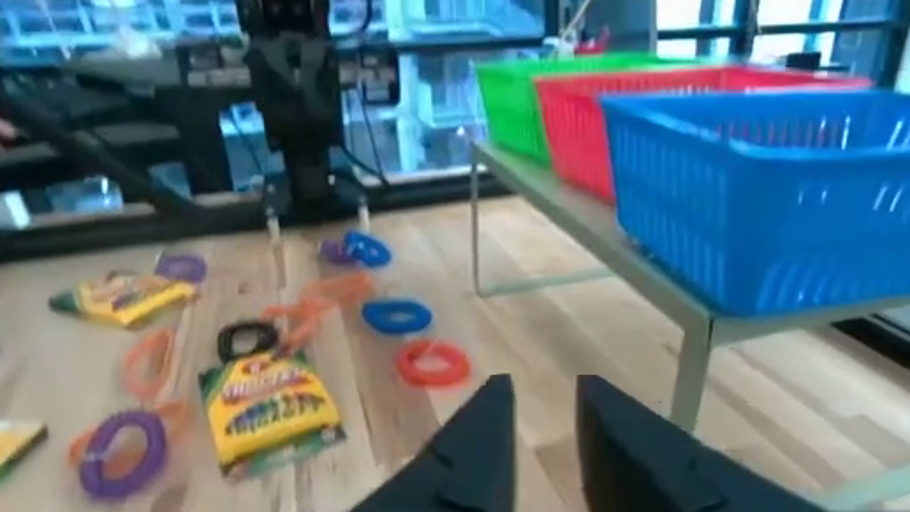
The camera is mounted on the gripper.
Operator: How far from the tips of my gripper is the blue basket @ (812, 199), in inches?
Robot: 4.1
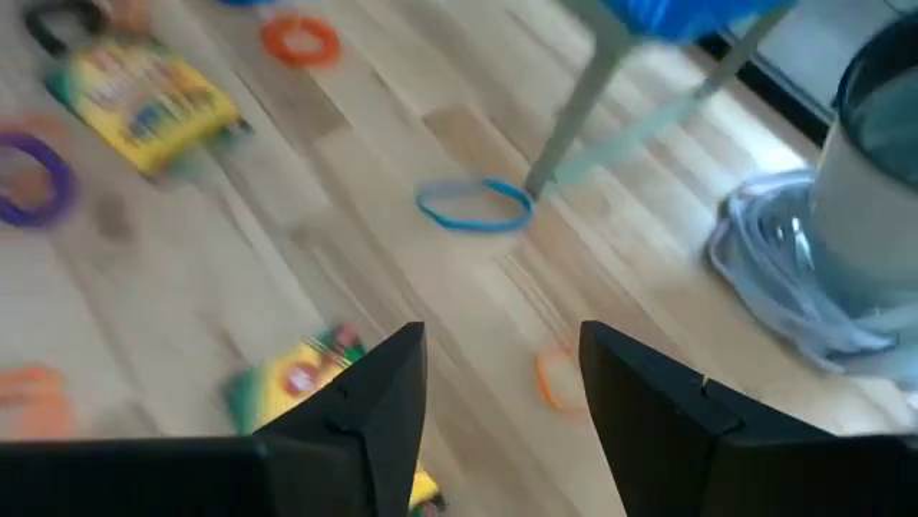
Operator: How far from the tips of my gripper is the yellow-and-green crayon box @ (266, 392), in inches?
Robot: 6.8
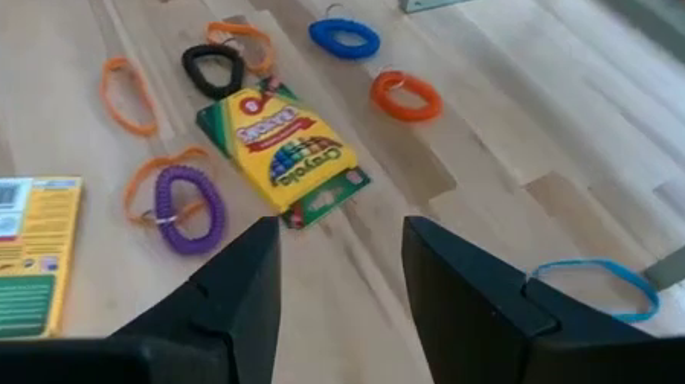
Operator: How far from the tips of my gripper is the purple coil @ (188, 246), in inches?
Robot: 7.9
